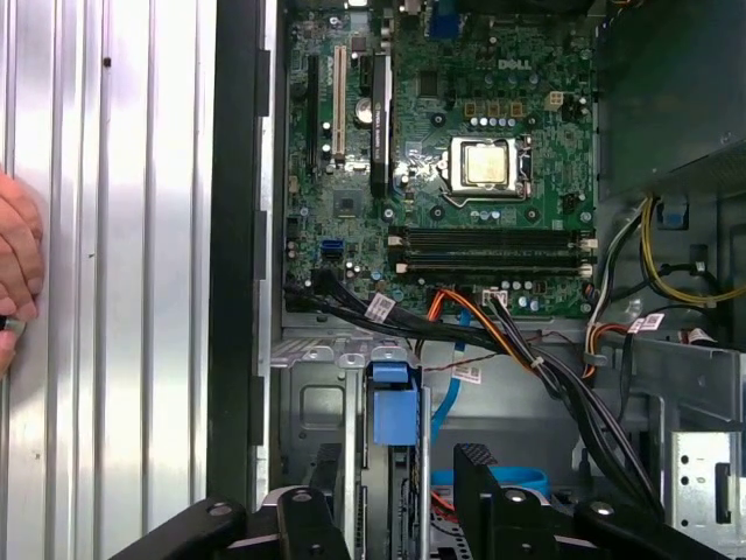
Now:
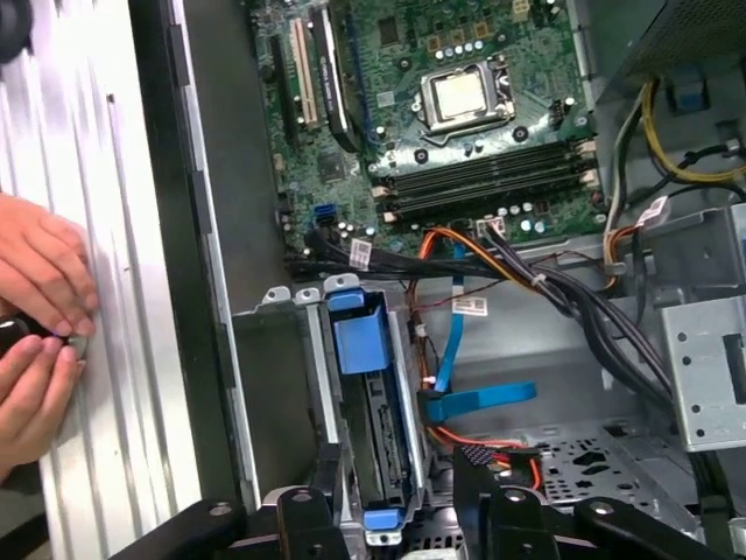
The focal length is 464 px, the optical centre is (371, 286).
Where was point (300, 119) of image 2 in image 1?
[325, 147]
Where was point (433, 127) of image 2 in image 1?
[454, 188]
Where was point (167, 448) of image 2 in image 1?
[103, 459]
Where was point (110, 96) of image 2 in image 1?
[106, 59]
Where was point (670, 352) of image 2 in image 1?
[672, 471]
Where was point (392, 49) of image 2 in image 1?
[428, 102]
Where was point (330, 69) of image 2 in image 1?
[383, 117]
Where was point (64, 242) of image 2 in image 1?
[18, 212]
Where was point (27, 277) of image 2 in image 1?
out of view
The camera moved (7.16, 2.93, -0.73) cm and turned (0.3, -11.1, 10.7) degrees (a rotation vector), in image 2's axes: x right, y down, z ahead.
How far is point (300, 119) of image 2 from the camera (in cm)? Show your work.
Same point in image 1: (325, 147)
Lens distortion: small
Without the rotation = (325, 147) rotated by (-0.3, 11.1, -10.7) degrees = (390, 153)
Disparity in x = 390 - 300 = 90 px
Pixels from centre = 390 - 371 = 19 px
Depth = (focal length * move right - pixels from centre * move ahead) / disparity = (464 * 7.16 - 19 * (-0.73)) / 90 = (3322.24 - (-13.87)) / 90 = 3336.11 / 90 = 37.1 cm
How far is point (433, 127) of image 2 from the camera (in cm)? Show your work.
Same point in image 1: (454, 188)
Lens distortion: small
Without the rotation = (454, 188) rotated by (-0.3, 11.1, -10.7) degrees = (530, 162)
Disparity in x = 530 - 433 = 97 px
Pixels from centre = 530 - 371 = 159 px
Depth = (focal length * move right - pixels from centre * move ahead) / disparity = (464 * 7.16 - 159 * (-0.73)) / 97 = (3322.24 - (-116.07)) / 97 = 3438.31 / 97 = 35.4 cm
